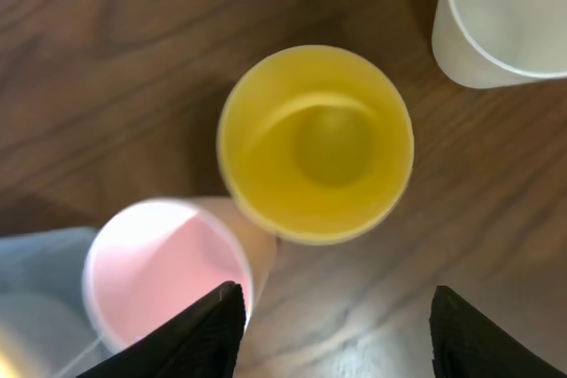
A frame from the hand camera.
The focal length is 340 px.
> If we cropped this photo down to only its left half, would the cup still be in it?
no
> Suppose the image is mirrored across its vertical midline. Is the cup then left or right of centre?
left
